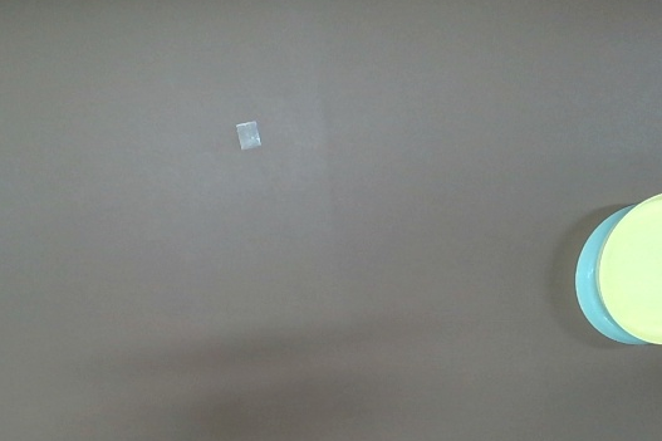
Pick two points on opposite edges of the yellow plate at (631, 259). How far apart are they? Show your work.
Actual size ≈ 14.8 cm
Edges: (630, 210), (630, 333)
Size in the image = 333 - 210 = 123 px
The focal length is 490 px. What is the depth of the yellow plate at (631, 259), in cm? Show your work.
Depth = focal length × actual size / size in the image = 490 × 14.8 / 123 = 59.0 cm
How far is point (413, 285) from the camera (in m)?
0.612
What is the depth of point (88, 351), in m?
0.618
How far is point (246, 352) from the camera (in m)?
0.620
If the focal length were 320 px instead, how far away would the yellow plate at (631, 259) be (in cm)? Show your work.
Depth = focal length × actual size / size in the image = 320 × 14.8 / 123 = 38.5 cm
